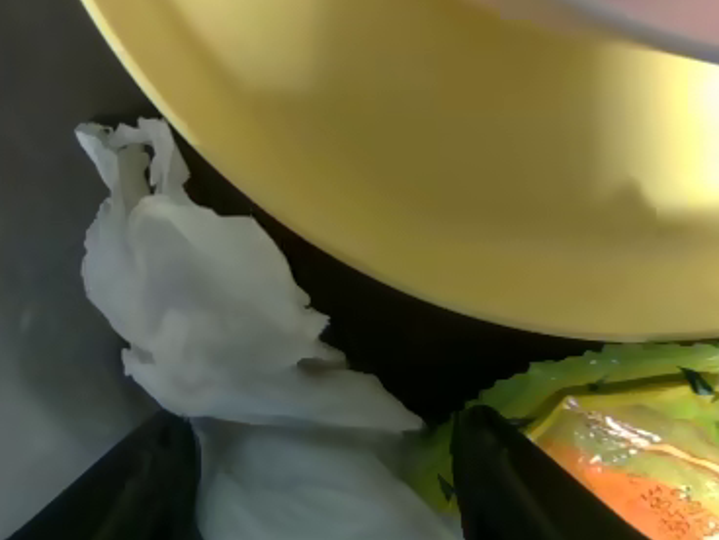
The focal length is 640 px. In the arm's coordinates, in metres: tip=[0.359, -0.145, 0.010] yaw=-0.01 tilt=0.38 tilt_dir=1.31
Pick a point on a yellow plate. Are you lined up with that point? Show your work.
Yellow plate: pixel (471, 118)
Going straight down, the gripper lands at: (310, 442)
Error right in the image ≈ 0.026 m
Error up in the image ≈ 0.049 m
Image right, in the arm's axes = (cos(yaw), sin(yaw)) = (cos(-0.01), sin(-0.01)) = (1.000, -0.010)
Image up, in the arm's axes = (-sin(yaw), cos(yaw)) = (0.010, 1.000)
Move = error right × image right + error up × image up = 0.026 × (1.000, -0.010) + 0.049 × (0.010, 1.000) = (0.026, 0.049) m
Goal = tip + move = (0.359, -0.145) + (0.026, 0.049) = (0.385, -0.096) m
Distance to move = √(0.026² + 0.049²) = 0.055 m
Lined up (within 0.02 m)? 0.055 ≥ 0.02, so no
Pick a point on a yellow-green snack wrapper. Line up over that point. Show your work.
Yellow-green snack wrapper: pixel (665, 449)
Going straight down, the gripper lands at: (310, 442)
Error right in the image ≈ 0.052 m
Error up in the image ≈ 0.001 m
Image right, in the arm's axes = (cos(yaw), sin(yaw)) = (cos(-0.01), sin(-0.01)) = (1.000, -0.010)
Image up, in the arm's axes = (-sin(yaw), cos(yaw)) = (0.010, 1.000)
Move = error right × image right + error up × image up = 0.052 × (1.000, -0.010) + 0.001 × (0.010, 1.000) = (0.052, 0.000) m
Goal = tip + move = (0.359, -0.145) + (0.052, 0.000) = (0.411, -0.145) m
Distance to move = √(0.052² + 0.000²) = 0.052 m
Already lined up (within 0.02 m)? 0.052 ≥ 0.02, so no
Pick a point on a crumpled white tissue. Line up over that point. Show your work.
Crumpled white tissue: pixel (208, 304)
Going straight down, the gripper lands at: (310, 442)
Error right in the image ≈ -0.014 m
Error up in the image ≈ 0.023 m
Image right, in the arm's axes = (cos(yaw), sin(yaw)) = (cos(-0.01), sin(-0.01)) = (1.000, -0.010)
Image up, in the arm's axes = (-sin(yaw), cos(yaw)) = (0.010, 1.000)
Move = error right × image right + error up × image up = -0.014 × (1.000, -0.010) + 0.023 × (0.010, 1.000) = (-0.014, 0.023) m
Goal = tip + move = (0.359, -0.145) + (-0.014, 0.023) = (0.345, -0.122) m
Distance to move = √((-0.014)² + 0.023²) = 0.027 m
Already lined up (within 0.02 m)? 0.027 ≥ 0.02, so no
